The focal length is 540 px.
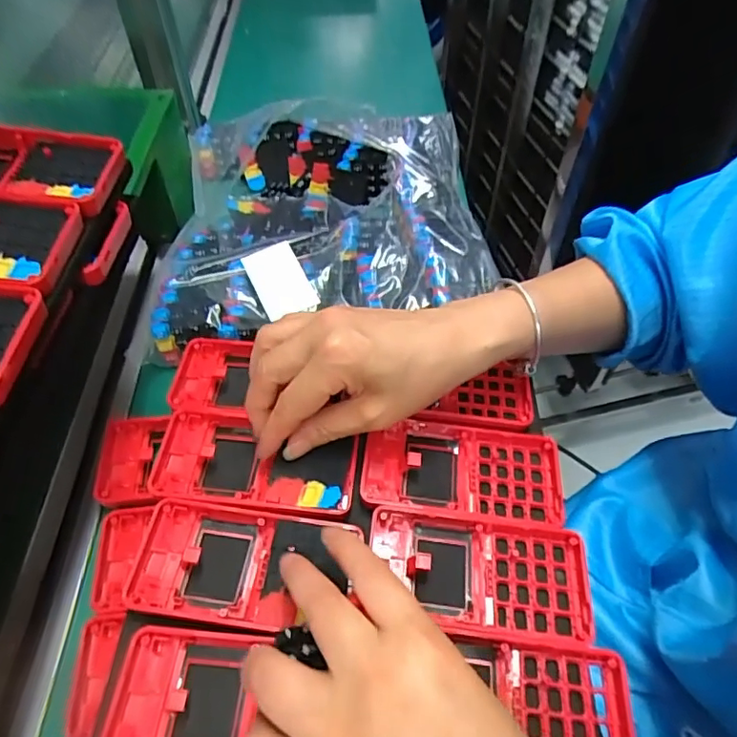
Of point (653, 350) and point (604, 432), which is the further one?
point (604, 432)

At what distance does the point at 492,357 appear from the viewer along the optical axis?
1.061 feet

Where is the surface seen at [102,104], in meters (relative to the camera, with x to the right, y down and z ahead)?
(-0.242, -0.241, 0.494)

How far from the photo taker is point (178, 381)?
38.5cm

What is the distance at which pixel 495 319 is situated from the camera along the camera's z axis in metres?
0.327

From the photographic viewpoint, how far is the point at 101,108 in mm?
498

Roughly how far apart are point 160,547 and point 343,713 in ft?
0.546

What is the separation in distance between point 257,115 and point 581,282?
421 mm

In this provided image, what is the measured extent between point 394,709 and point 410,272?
0.336m

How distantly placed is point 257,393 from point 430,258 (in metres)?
0.208

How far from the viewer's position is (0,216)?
11.01 inches

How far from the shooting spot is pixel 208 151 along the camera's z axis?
593 mm

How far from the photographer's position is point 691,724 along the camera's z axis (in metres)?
0.308

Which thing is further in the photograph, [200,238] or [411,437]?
[200,238]

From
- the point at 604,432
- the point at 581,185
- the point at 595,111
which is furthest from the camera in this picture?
the point at 604,432

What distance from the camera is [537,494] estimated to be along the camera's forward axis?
0.344 metres

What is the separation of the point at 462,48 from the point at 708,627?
1.016 metres

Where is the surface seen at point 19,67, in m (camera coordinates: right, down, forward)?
(-0.629, -0.543, 0.977)

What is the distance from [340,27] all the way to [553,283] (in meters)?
0.933

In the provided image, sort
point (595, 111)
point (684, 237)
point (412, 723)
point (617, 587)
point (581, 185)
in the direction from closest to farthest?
point (412, 723) < point (684, 237) < point (617, 587) < point (595, 111) < point (581, 185)

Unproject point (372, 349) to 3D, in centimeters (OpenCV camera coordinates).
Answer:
(0.2, -1.0, 29.5)

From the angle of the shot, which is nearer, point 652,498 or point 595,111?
point 652,498

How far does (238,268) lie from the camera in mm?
450
